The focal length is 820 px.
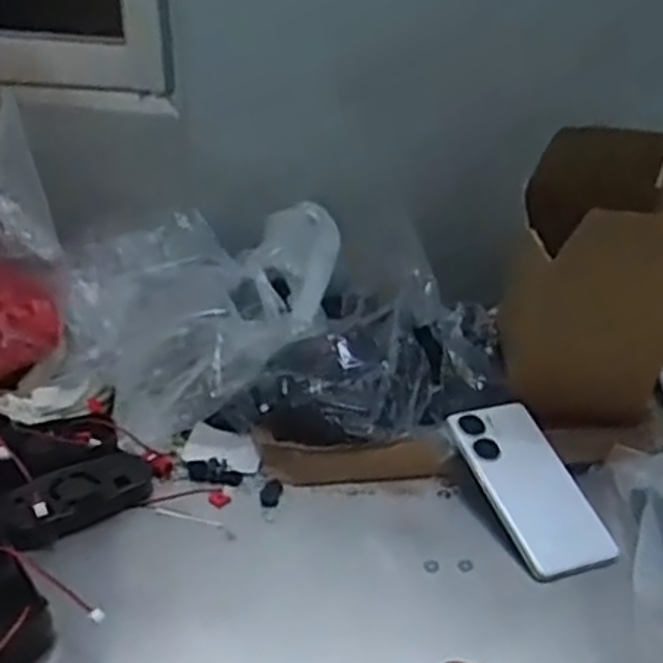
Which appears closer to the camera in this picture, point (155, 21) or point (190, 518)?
point (190, 518)

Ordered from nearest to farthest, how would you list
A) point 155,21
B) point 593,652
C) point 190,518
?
point 593,652
point 190,518
point 155,21

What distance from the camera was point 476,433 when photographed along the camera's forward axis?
2.174 ft

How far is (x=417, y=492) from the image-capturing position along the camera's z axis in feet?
2.111

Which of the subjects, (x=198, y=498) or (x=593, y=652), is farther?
(x=198, y=498)

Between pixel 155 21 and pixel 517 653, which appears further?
pixel 155 21

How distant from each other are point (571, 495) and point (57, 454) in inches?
16.08

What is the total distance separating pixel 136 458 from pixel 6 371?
0.147 meters

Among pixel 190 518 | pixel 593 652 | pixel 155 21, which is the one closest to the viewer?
pixel 593 652

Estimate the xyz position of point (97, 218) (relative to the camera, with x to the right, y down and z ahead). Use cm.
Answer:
(-22.5, -10.2, 83.3)

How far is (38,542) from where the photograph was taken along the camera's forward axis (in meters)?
0.578

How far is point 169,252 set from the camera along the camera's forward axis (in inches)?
33.30

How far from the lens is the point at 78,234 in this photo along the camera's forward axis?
0.829 metres

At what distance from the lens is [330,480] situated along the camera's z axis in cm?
65.8

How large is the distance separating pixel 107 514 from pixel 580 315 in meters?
0.397

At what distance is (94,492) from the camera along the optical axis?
60.8cm

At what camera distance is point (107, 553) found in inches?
22.30

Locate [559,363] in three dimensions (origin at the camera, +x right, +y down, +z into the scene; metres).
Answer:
(0.191, 0.029, 0.679)

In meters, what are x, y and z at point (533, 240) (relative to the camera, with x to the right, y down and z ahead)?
(0.166, -0.071, 0.684)

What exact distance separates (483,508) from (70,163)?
50.2 centimetres

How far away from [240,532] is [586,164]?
0.434 metres

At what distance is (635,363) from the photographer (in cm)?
66.1

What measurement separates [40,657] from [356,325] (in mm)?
419
